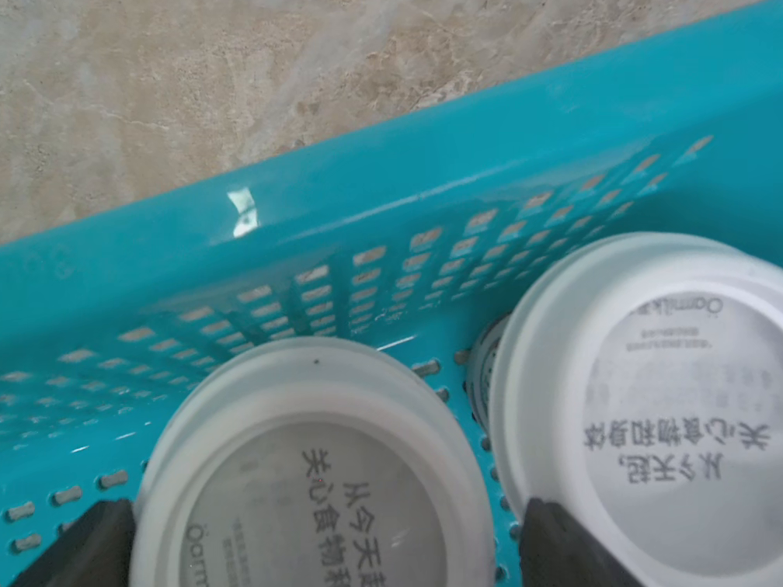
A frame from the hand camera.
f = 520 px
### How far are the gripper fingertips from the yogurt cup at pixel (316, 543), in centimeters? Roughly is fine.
~1 cm

